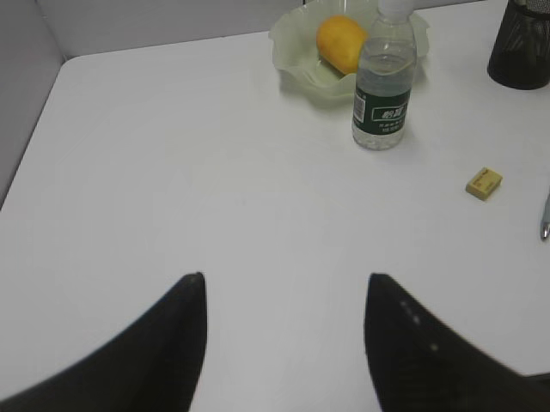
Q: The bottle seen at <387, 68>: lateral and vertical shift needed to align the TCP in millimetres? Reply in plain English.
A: Shift it 104 mm to the right and 40 mm up.
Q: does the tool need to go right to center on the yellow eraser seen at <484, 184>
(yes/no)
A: yes
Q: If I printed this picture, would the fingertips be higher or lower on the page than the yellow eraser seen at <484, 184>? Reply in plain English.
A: The fingertips are lower in the picture.
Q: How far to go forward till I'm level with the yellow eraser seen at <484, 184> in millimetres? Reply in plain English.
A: 305 mm ahead.
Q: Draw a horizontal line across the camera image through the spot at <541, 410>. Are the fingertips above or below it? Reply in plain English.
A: In the camera image, the fingertips are above the spot at <541, 410>.
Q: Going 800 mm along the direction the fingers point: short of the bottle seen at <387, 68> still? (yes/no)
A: no
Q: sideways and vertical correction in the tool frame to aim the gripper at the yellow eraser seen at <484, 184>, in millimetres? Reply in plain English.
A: Aligning the claw with the yellow eraser seen at <484, 184> in gripper coordinates takes 206 mm to the right and 71 mm down.
